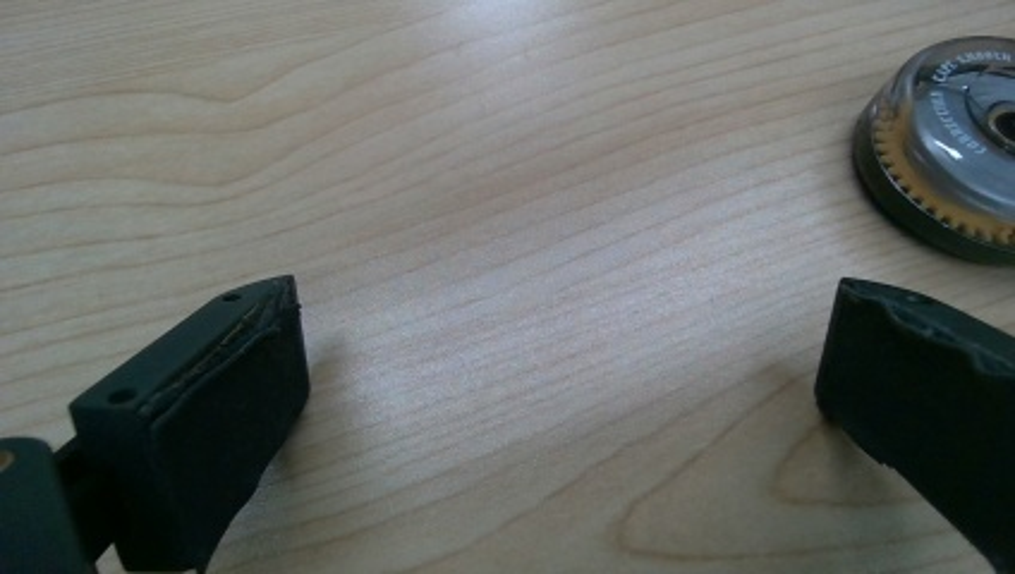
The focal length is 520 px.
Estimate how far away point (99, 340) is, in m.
0.100
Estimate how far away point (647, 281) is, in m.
0.104
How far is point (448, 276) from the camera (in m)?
0.105
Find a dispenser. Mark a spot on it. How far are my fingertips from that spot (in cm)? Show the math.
Where the fingertips would meet: at (553, 296), depth: about 11.2 cm
Dispenser: at (946, 154), depth: about 10.0 cm
Forward = object depth - fingertip depth = 10.0 - 11.2 = -1.2 cm
Right of the fingertips: about 7.6 cm
Down from the fingertips: about -2.8 cm
Total distance = sqrt(forward^2 + right^2 + down^2) = sqrt((-1.2)^2 + 7.6^2 + (-2.8)^2) = 8.2 cm
